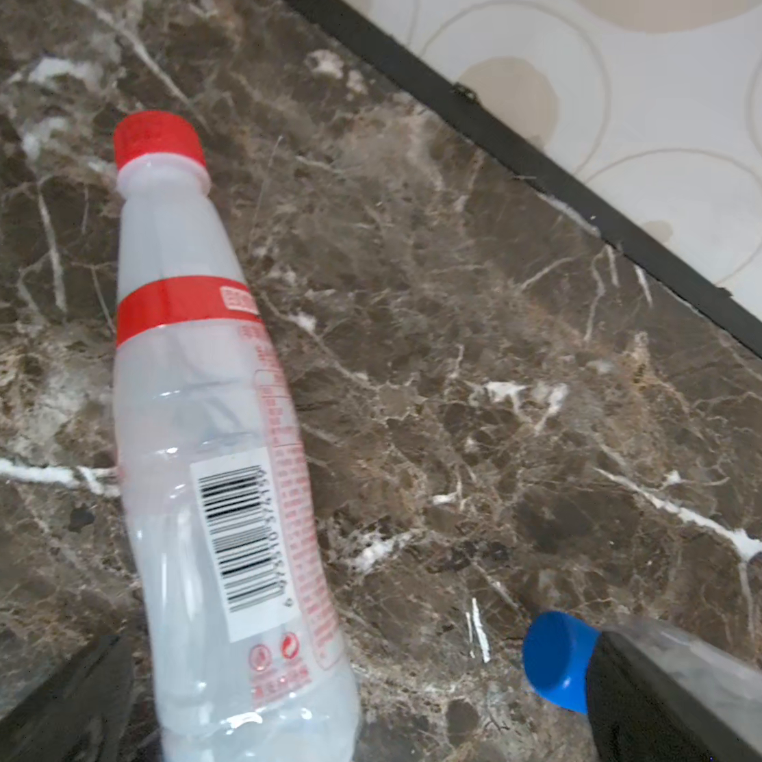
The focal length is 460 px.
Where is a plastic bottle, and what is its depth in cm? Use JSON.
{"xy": [258, 706], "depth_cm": 12.1}
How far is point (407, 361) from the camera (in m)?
0.20
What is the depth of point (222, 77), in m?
0.19
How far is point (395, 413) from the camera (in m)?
0.20
